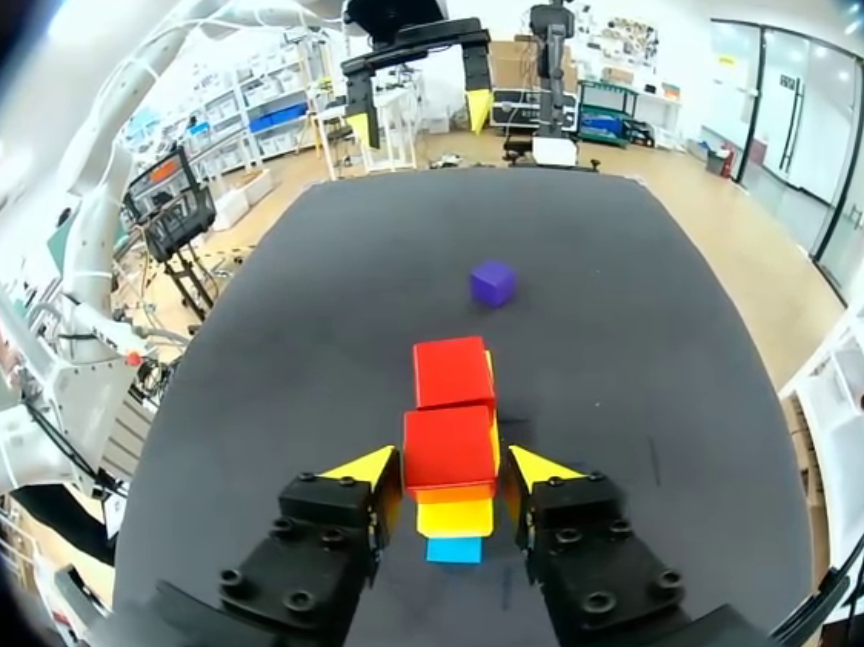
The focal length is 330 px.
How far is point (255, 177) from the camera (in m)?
2.42
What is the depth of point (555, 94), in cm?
177.5
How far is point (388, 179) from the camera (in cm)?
54.7
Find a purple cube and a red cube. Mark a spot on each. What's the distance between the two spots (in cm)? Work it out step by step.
Purple cube: pixel (492, 278), depth ≈ 30.0 cm
Red cube: pixel (451, 366), depth ≈ 12.8 cm
Offset across the image ≈ 7.2 cm
Depth offset = 30.0 − 12.8 = 17.2 cm
Straight-line distance = √(offset across the image² + depth offset²) = √(7.2² + 17.2²) = 18.6 cm
